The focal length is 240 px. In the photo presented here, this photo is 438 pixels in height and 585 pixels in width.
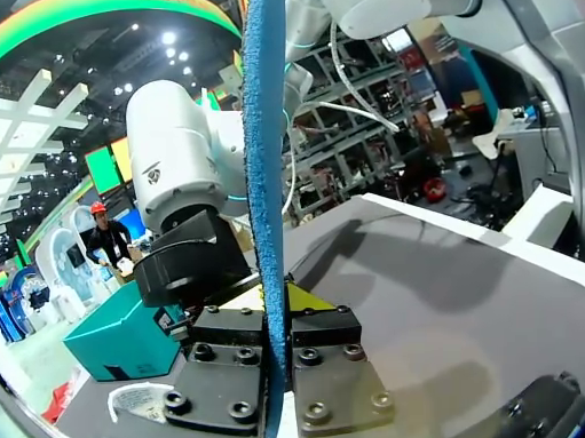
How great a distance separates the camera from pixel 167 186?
0.191 metres

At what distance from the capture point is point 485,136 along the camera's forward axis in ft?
5.048

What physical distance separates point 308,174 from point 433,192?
4.246 ft

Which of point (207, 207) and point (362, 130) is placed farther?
point (362, 130)

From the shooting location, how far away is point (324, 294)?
0.440m

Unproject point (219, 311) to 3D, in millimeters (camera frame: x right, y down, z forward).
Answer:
(-28, 37, 87)

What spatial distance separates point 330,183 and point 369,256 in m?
1.872

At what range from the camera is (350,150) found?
91.91 inches

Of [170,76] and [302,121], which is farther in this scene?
[170,76]

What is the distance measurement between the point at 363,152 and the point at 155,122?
2.369 metres

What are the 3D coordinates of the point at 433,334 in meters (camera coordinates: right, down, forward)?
(0.166, 0.141, 0.229)

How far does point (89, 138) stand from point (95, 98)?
1.411 meters

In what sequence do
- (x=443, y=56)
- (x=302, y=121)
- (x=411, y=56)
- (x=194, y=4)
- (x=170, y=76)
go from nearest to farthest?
(x=302, y=121), (x=194, y=4), (x=443, y=56), (x=411, y=56), (x=170, y=76)

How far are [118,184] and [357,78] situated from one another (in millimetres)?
7037

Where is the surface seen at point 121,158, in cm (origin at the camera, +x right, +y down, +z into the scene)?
(-519.1, -172.4, 587.2)

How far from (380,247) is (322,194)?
6.150 feet

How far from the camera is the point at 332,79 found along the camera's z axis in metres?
2.033

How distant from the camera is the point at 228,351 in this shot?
2.83 inches

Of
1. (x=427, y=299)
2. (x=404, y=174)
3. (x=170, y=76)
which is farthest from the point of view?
(x=170, y=76)

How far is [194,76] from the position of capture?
18.528 feet

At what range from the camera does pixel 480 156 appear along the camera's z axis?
7.454 ft

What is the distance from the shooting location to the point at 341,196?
234.2 centimetres

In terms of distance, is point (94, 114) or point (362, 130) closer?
point (362, 130)
